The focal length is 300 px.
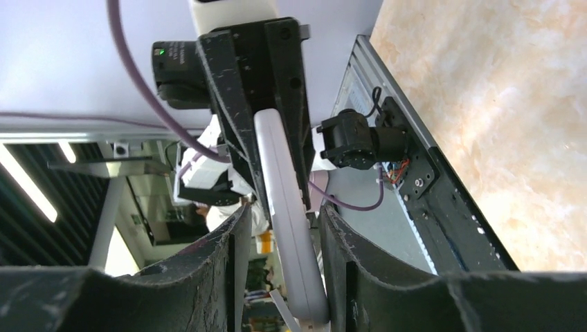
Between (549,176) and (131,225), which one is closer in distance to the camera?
(549,176)

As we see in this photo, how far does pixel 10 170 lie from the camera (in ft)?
8.360

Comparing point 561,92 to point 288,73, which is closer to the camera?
point 288,73

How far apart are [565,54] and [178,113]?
718 millimetres

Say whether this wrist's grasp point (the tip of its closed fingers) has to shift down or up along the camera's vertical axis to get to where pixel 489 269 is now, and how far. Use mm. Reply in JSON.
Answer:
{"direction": "down", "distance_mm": 106}

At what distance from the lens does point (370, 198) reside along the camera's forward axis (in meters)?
0.665

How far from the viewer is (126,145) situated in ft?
2.562

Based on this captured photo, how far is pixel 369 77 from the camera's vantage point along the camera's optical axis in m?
0.641

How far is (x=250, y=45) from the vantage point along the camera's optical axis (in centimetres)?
20.3

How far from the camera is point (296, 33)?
19.5cm

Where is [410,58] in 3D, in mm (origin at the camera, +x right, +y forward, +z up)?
(199, 506, 187)

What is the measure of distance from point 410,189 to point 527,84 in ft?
0.774

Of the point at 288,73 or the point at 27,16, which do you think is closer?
the point at 288,73

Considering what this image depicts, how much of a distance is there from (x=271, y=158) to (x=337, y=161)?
1.059 ft

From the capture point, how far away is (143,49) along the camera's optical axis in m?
0.626

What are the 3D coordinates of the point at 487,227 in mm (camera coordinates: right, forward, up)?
(247, 377, -75)

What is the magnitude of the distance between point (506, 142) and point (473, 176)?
0.063 meters

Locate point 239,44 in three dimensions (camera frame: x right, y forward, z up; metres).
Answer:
(-0.037, 0.202, 0.084)

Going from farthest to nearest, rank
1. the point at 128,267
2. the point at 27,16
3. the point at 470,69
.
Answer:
the point at 128,267
the point at 27,16
the point at 470,69

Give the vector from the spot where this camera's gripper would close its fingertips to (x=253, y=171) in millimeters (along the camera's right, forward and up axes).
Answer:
(-21, 36, 19)

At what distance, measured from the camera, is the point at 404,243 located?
1.774 feet

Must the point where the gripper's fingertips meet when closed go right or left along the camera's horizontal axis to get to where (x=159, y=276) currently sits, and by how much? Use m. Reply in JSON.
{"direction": "left", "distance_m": 0.025}

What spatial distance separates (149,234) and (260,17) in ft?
15.884

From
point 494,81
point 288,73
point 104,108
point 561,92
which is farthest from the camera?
point 104,108

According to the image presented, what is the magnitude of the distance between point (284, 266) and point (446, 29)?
1.454ft

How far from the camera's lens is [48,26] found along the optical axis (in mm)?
562

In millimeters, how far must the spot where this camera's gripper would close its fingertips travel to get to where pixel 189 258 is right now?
72
